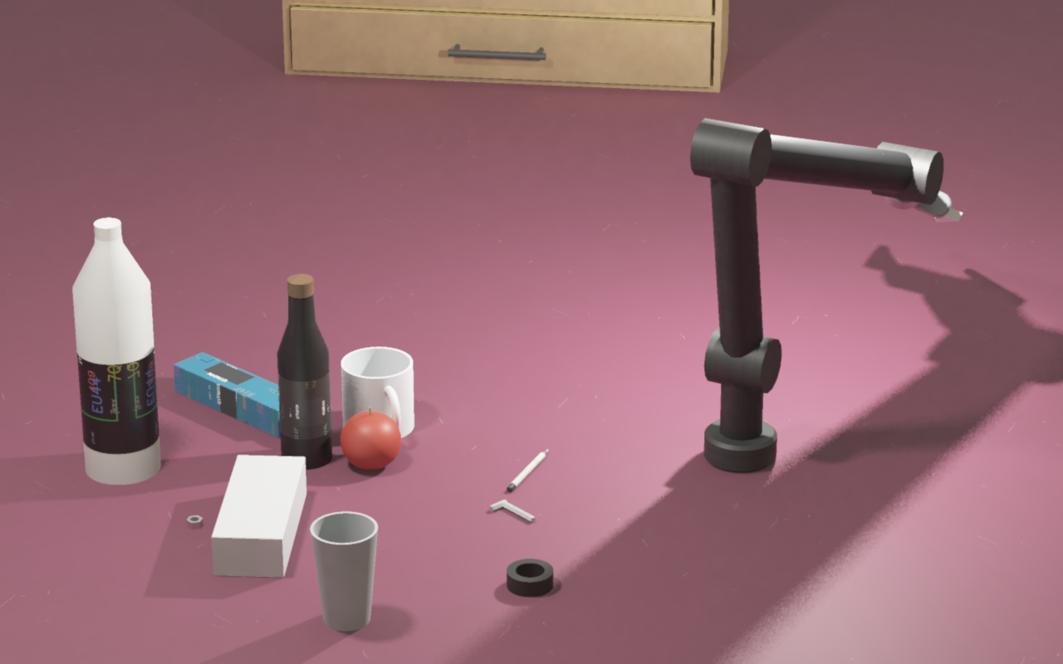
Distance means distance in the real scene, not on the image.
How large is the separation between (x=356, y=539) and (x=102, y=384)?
413 millimetres

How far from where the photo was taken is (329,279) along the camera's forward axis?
4092mm

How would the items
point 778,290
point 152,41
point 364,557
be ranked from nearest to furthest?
point 364,557, point 778,290, point 152,41

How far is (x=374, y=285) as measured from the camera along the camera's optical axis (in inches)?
160.36

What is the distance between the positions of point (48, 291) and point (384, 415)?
0.672 meters

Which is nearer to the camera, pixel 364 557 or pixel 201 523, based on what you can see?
pixel 364 557

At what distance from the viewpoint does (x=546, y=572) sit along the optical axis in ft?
10.993

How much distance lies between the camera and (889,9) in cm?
505.6

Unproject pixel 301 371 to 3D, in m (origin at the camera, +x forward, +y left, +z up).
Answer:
(3.551, 0.264, -0.045)

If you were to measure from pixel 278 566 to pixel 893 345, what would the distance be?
0.939 meters

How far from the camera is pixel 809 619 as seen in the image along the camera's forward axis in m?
3.297

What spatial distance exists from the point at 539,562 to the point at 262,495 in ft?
1.066

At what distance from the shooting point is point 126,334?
3495mm

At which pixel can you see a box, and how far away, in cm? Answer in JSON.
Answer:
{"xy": [229, 391], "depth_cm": 371.4}

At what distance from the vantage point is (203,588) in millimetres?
3357

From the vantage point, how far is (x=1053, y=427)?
12.142ft

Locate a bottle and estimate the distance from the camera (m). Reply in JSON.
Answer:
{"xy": [116, 363], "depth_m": 3.506}

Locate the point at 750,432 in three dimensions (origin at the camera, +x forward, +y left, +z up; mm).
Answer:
(3593, -255, -117)

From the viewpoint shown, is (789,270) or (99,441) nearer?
(99,441)
